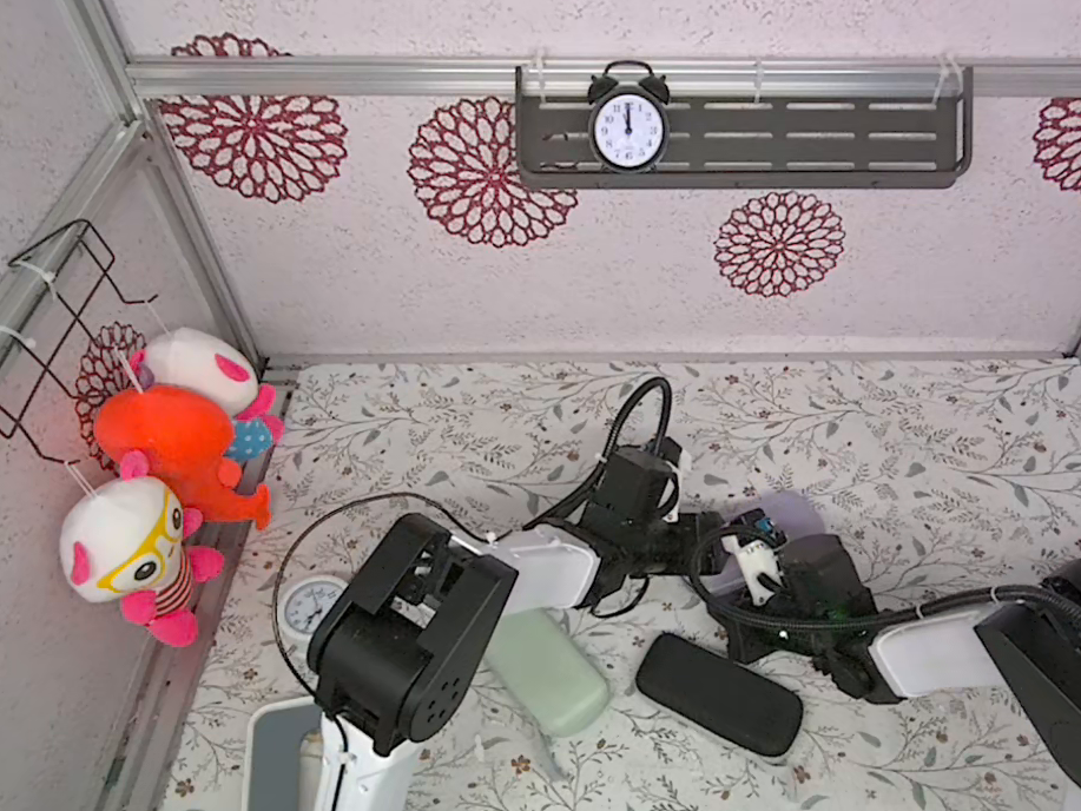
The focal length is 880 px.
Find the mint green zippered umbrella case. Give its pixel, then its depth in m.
(559, 683), 0.910 m
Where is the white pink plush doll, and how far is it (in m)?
(185, 358), 0.961 m
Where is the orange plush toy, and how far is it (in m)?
(159, 430), 0.916 m
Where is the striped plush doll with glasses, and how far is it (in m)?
(124, 539), 0.813 m
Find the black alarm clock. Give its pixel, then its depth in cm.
(630, 131), 92.0 cm
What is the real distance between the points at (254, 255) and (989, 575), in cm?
100.1
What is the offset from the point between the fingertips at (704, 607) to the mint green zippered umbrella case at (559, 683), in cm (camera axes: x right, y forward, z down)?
-15.6, -7.1, 6.5
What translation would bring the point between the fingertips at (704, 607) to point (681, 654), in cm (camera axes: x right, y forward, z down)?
-2.8, -5.6, 3.9
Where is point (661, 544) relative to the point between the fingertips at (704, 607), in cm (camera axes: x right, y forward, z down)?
-5.1, -8.8, -8.1
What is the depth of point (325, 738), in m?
0.589
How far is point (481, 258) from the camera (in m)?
1.155
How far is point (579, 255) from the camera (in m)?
1.154
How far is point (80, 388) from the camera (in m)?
0.900
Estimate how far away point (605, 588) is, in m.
0.790
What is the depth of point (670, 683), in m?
0.908
